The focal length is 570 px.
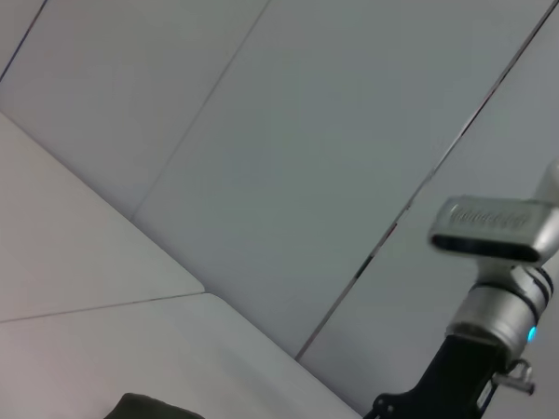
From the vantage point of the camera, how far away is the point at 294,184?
0.872 metres

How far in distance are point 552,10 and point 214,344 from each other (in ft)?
2.079

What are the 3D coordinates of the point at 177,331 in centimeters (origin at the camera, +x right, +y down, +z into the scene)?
(-12.5, 14.9, 69.5)

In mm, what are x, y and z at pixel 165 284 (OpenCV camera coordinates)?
(-162, 107, 806)

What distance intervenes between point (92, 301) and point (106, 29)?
1.789 feet

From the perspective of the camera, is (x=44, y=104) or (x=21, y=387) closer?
(x=21, y=387)

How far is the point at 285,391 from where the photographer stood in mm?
726

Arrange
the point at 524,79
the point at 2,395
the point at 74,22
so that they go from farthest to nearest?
the point at 74,22 > the point at 524,79 > the point at 2,395

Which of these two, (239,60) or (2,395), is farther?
(239,60)

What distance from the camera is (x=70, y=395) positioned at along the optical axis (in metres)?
0.473

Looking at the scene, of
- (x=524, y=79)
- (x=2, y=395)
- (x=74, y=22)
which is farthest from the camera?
(x=74, y=22)

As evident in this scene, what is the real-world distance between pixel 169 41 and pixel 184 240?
1.088 feet

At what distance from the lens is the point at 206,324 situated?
0.765 meters

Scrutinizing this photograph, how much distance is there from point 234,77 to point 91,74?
26.4 cm

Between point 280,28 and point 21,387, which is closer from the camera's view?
point 21,387

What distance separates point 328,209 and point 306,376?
247 mm

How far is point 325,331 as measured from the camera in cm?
84.7

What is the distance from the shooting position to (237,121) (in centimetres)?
90.6

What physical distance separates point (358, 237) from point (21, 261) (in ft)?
1.486

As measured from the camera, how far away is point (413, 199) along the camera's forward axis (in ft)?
2.687

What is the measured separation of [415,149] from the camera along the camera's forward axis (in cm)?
82.1

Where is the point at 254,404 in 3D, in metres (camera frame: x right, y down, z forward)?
(-0.028, 0.223, 0.647)

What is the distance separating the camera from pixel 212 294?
0.887m
